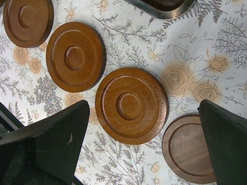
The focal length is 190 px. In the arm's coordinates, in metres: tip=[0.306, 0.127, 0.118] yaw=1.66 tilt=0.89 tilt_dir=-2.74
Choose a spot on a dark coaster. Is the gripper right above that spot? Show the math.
Dark coaster: pixel (188, 149)
Going straight down, the gripper lands at: (175, 89)
Offset right in the image ~ 0.017 m
Offset up in the image ~ -0.077 m
Image right, in the arm's axes = (cos(yaw), sin(yaw)) = (cos(1.66), sin(1.66)) = (-0.089, 0.996)
Image up, in the arm's axes = (-sin(yaw), cos(yaw)) = (-0.996, -0.089)
Move = offset right * image right + offset up * image up = 0.017 * (-0.089, 0.996) + (-0.077) * (-0.996, -0.089) = (0.075, 0.024) m
Goal = tip + move = (0.306, 0.127) + (0.075, 0.024) = (0.381, 0.151) m
Distance to move = sqrt(0.075**2 + 0.024**2) = 0.079 m
Lined up (within 0.02 m)? 0.079 >= 0.02, so no
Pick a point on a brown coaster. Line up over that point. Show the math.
Brown coaster: pixel (131, 105)
Going straight down, the gripper lands at: (175, 89)
Offset right in the image ~ -0.062 m
Offset up in the image ~ -0.023 m
Image right, in the arm's axes = (cos(yaw), sin(yaw)) = (cos(1.66), sin(1.66)) = (-0.089, 0.996)
Image up, in the arm's axes = (-sin(yaw), cos(yaw)) = (-0.996, -0.089)
Move = offset right * image right + offset up * image up = -0.062 * (-0.089, 0.996) + (-0.023) * (-0.996, -0.089) = (0.028, -0.060) m
Goal = tip + move = (0.306, 0.127) + (0.028, -0.060) = (0.334, 0.067) m
Distance to move = sqrt(0.028**2 + (-0.060)**2) = 0.066 m
Lined up to begin with (within 0.02 m)? 0.066 >= 0.02, so no
